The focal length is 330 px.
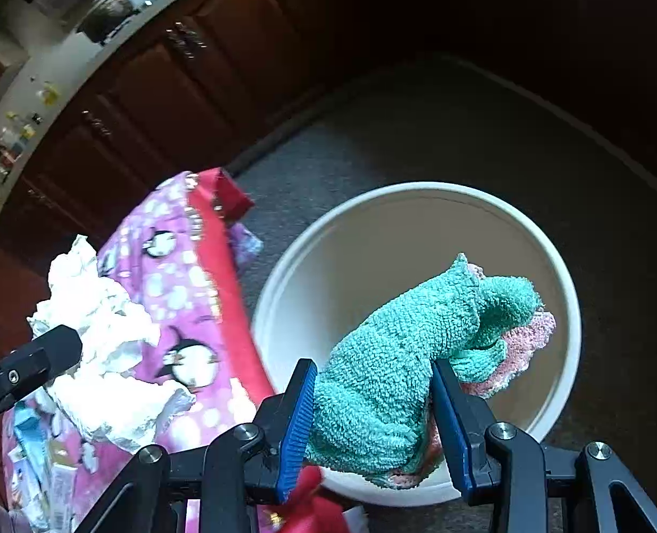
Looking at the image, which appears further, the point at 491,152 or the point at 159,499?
the point at 491,152

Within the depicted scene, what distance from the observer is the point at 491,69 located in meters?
0.918

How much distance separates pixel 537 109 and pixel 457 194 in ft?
2.975

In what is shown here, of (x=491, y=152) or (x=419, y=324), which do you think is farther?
(x=491, y=152)

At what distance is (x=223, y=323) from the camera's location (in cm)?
23.0

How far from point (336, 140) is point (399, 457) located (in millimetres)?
1196

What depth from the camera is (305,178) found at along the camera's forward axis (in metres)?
1.134

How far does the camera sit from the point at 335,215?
32.2 cm

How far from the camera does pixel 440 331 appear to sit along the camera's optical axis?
117 mm

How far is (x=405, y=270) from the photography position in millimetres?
388

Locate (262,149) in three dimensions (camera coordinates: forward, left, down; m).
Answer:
(1.297, 0.282, -0.484)

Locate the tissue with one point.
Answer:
[97,332]

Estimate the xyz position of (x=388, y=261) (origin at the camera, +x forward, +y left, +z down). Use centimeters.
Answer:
(37.5, -6.9, -0.6)

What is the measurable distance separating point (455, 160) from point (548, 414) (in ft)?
2.815

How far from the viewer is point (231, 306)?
253 millimetres

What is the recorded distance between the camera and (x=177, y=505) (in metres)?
0.063

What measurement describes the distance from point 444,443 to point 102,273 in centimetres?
42.5

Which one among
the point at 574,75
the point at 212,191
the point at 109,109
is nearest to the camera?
the point at 212,191

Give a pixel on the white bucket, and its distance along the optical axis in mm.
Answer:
(568, 290), 197 mm
